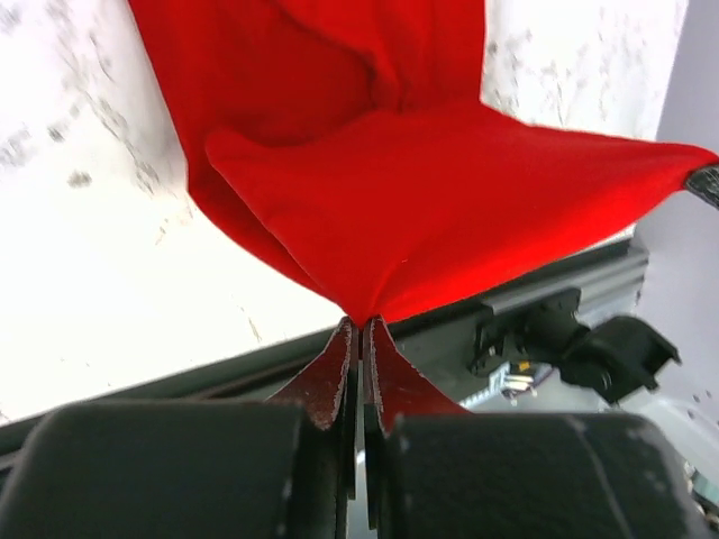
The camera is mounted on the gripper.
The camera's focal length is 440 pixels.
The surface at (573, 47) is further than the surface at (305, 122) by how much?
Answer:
Around 5.8 inches.
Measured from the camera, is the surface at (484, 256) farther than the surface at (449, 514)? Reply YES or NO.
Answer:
YES.
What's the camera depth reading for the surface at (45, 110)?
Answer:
Around 8.9 inches.
